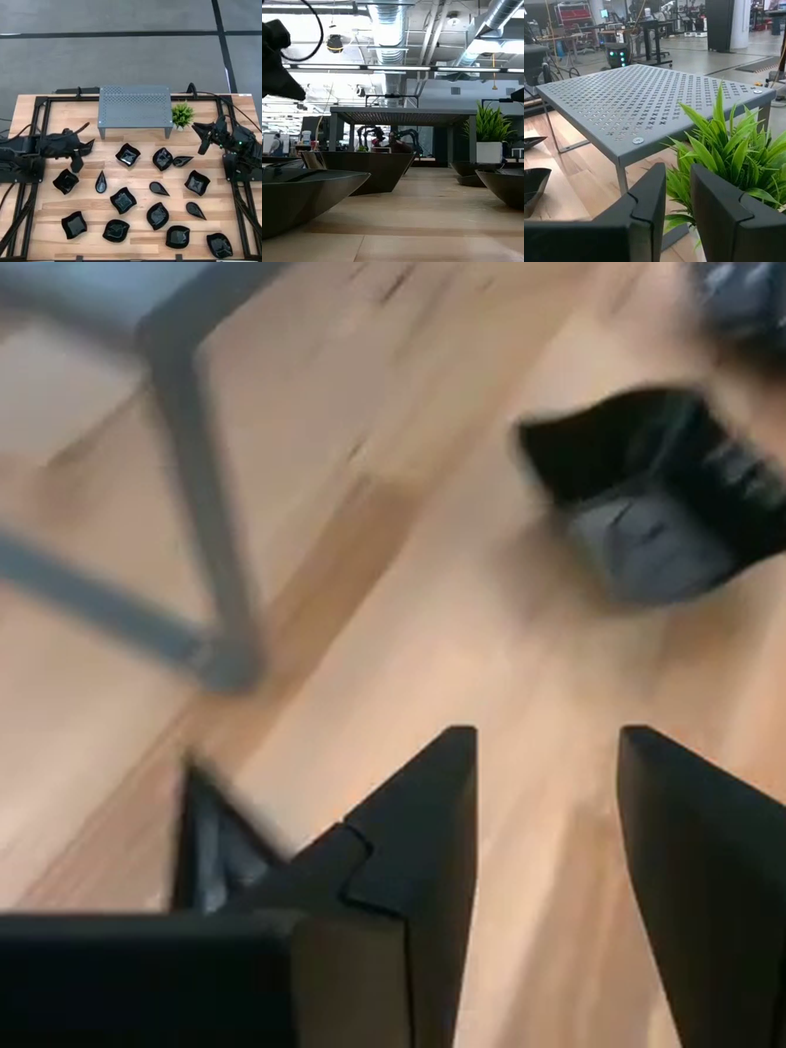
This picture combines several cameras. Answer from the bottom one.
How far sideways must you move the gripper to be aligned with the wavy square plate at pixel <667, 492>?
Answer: Right by 6.1cm
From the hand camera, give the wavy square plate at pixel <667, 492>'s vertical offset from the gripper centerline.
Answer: Up by 0.6cm
